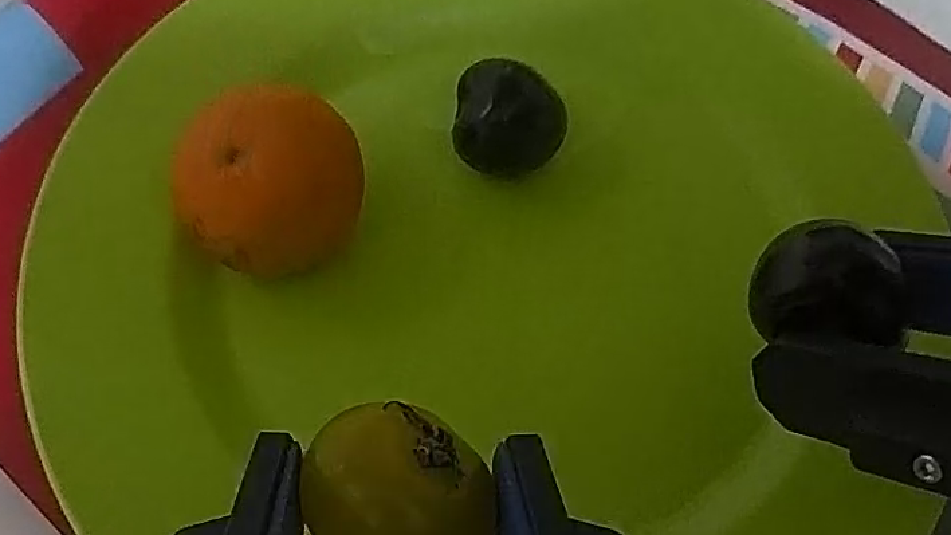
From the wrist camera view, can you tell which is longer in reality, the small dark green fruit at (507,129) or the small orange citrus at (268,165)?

The small orange citrus.

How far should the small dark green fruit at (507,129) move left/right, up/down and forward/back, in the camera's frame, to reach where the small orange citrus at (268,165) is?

Left by 5.1 cm; down by 1.0 cm; back by 2.2 cm.

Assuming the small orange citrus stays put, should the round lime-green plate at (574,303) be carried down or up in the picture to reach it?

Up.

